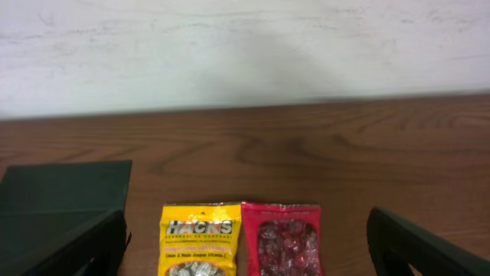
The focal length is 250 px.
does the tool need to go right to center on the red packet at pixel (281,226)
Yes
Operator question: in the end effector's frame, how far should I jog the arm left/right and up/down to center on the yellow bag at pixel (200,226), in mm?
left 59; down 178
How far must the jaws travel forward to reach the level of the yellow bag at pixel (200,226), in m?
0.182
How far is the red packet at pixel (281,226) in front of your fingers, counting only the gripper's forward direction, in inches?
7.0
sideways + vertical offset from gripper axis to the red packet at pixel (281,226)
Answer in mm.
right 50; down 172
